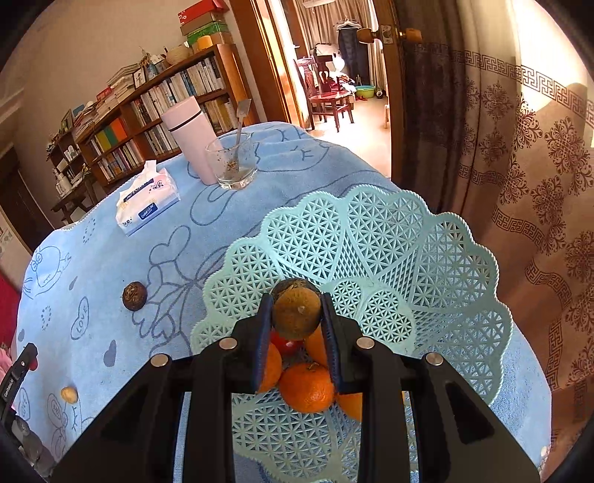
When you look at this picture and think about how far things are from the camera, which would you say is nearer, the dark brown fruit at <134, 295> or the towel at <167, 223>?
the dark brown fruit
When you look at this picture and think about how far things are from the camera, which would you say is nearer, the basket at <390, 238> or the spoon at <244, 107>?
the basket
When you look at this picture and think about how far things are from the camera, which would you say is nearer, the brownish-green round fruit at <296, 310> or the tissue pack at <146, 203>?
the brownish-green round fruit
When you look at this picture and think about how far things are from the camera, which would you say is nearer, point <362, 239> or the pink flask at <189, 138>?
point <362, 239>
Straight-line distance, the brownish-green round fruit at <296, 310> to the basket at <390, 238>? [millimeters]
114 mm
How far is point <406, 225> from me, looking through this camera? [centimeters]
16.9 cm
